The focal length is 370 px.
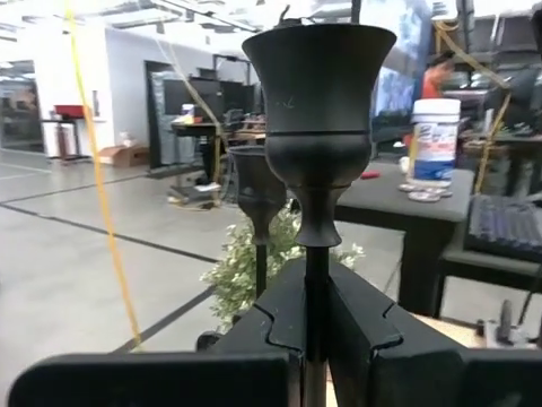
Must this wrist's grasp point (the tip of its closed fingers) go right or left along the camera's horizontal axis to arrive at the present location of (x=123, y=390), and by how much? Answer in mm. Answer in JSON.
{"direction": "left", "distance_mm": 25}

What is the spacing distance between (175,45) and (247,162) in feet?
20.99

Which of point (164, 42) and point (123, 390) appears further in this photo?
point (164, 42)

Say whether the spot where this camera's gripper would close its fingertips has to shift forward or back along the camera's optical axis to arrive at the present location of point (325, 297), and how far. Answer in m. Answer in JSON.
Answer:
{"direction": "back", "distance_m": 0.022}

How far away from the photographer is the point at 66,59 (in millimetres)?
5995

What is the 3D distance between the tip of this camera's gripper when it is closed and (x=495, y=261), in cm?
69.9

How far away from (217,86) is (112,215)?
215.4 cm

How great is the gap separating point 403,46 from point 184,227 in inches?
120.13

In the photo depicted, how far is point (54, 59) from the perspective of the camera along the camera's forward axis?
19.509 feet

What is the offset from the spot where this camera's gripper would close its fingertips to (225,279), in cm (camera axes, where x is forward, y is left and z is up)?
(30.6, 6.3, -6.7)

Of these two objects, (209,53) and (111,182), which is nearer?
(111,182)

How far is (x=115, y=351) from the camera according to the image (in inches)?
72.47

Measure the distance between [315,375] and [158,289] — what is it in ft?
8.43

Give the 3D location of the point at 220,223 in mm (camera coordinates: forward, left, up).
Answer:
(3783, 520, -206)

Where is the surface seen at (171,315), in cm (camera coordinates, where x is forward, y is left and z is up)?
(218.3, 60.0, -67.5)

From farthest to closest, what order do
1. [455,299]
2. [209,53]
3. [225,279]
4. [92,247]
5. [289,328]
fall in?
[209,53]
[92,247]
[455,299]
[225,279]
[289,328]

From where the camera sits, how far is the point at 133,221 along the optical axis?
385.3cm

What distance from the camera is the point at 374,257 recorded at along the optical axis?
116.47 inches

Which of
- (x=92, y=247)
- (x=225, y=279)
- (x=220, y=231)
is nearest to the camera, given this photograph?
(x=225, y=279)

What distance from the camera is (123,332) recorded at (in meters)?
1.99

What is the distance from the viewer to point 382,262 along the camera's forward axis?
9.401ft

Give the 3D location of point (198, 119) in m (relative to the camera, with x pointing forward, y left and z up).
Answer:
(4.627, 0.921, 1.059)

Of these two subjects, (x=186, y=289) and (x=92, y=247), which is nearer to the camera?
(x=186, y=289)

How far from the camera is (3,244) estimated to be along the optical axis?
10.413 feet

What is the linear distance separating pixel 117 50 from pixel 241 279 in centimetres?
657.3

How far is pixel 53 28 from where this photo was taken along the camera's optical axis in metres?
5.82

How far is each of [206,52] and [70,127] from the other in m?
2.71
